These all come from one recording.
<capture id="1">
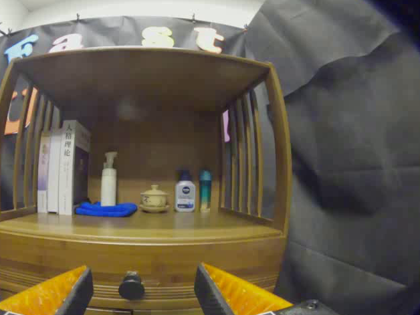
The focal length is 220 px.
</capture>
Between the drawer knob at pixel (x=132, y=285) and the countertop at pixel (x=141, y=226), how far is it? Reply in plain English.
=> Straight-line distance, the countertop at pixel (x=141, y=226) to the drawer knob at pixel (x=132, y=285): 16.3 centimeters.
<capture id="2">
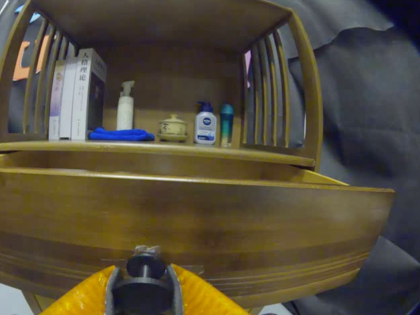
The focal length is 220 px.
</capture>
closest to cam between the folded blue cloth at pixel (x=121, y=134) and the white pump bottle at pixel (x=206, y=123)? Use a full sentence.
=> Comparing how far the folded blue cloth at pixel (x=121, y=134) and the white pump bottle at pixel (x=206, y=123) are from the camera, the nearer is the folded blue cloth.
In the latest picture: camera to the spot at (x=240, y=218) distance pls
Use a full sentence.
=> The camera sees the spot at (x=240, y=218) at a depth of 14.9 centimeters.
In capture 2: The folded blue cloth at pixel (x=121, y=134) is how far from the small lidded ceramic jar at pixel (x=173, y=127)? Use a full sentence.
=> The distance separating the small lidded ceramic jar at pixel (x=173, y=127) and the folded blue cloth at pixel (x=121, y=134) is roughly 14.3 centimeters.
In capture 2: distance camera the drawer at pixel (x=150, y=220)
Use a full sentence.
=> The drawer at pixel (x=150, y=220) sits 13.1 centimeters from the camera.
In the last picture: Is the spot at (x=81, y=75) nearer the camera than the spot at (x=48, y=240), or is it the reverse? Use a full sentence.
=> Comparing the spot at (x=81, y=75) with the spot at (x=48, y=240), the nearer to the camera is the spot at (x=48, y=240).
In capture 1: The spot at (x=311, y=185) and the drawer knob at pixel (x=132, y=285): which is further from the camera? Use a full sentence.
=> Of the spot at (x=311, y=185) and the drawer knob at pixel (x=132, y=285), the more remote from the camera is the spot at (x=311, y=185).
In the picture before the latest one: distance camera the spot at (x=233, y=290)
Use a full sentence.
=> The distance between the camera and the spot at (x=233, y=290) comes out to 10.2 centimeters.
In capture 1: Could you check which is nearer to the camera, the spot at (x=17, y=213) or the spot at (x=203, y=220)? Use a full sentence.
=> Between the spot at (x=17, y=213) and the spot at (x=203, y=220), the lens is nearest to the spot at (x=17, y=213).
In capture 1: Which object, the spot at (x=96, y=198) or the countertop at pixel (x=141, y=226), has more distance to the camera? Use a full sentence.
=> Of the spot at (x=96, y=198) and the countertop at pixel (x=141, y=226), the camera is farther from the spot at (x=96, y=198).
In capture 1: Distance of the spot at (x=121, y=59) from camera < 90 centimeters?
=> Yep
